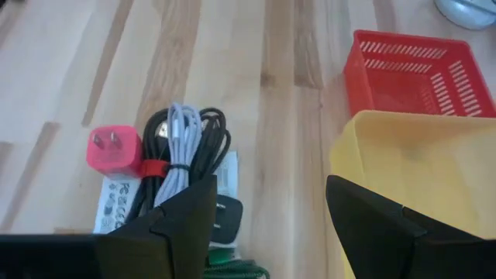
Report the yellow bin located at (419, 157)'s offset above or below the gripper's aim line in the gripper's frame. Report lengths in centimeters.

down by 7.0 centimeters

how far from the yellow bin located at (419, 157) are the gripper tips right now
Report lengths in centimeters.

27.7 centimeters

